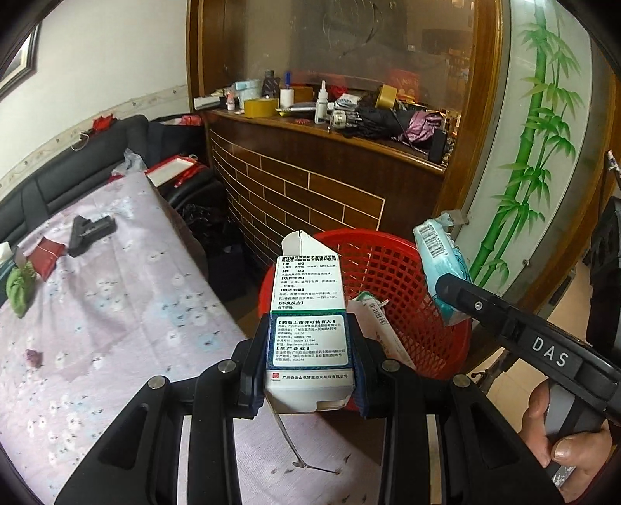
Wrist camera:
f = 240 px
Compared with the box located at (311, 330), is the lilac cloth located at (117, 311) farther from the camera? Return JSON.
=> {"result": true}
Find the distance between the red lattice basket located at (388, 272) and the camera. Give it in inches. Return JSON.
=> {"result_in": 11.8}
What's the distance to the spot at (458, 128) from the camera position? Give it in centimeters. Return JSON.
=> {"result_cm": 29.3}
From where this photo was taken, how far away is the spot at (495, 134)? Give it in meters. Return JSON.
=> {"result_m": 0.328}
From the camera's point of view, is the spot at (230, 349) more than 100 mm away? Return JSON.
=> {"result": true}
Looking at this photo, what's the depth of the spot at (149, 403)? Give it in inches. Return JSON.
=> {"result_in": 2.0}
